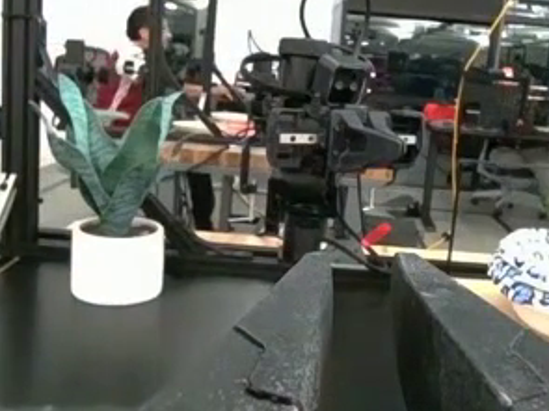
Camera-to-point at (214,123) range?
1. 2.369 meters 2. 1.671 meters
1
Tell me the distance from the camera to the point at (19,328).
1. 0.339 meters 2. 0.596 meters
2
How far would I have to move to get from the point at (529,58) to the point at (214,123) in a straight line?
1. 0.645 meters 2. 1.402 meters 3. 3.046 meters
3
